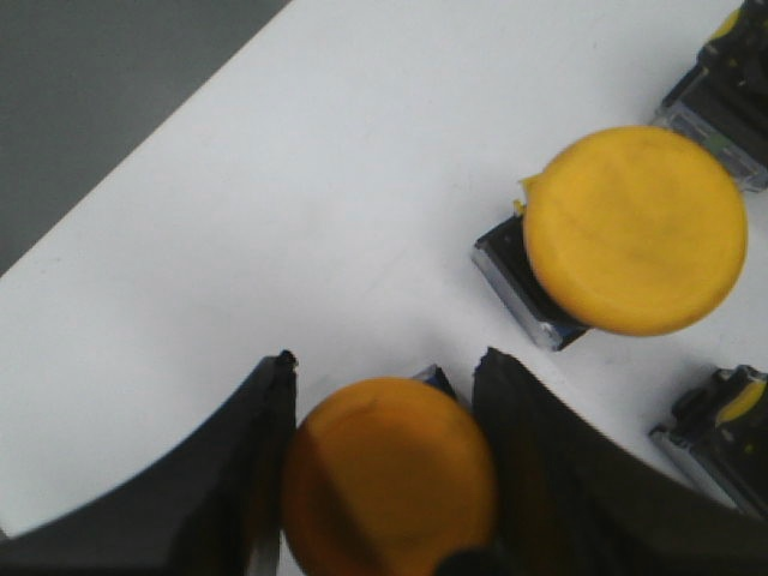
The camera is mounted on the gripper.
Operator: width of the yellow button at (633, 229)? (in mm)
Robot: 38
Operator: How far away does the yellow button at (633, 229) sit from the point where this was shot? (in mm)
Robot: 102
